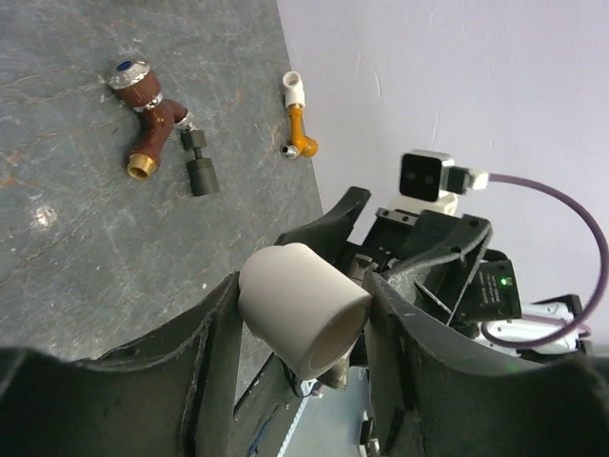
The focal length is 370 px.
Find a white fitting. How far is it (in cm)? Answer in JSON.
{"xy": [299, 304], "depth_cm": 10.9}
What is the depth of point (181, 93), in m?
0.42
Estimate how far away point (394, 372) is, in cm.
9.2
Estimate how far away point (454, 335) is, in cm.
8.8
